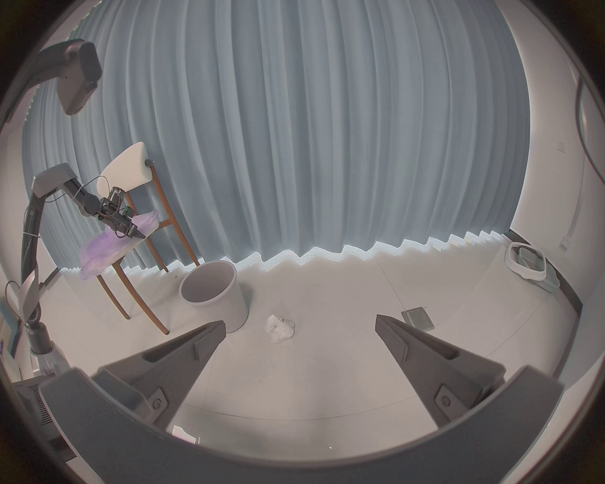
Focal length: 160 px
Question: Where along the depth axis is the spot at <311, 302>, counting from the camera?
Answer: The depth is 27.8 inches.

Question: How far into the scene is the spot at <383, 175>, counting from the camera?
Answer: Depth: 28.8 inches.

Question: Pick the farther one: the spot at <365, 168> or the spot at <352, 245>.
Answer: The spot at <352, 245>, it's more distant.

Question: Is the spot at <229, 291> out past 12 inches from the camera? (yes/no)
Answer: Yes.

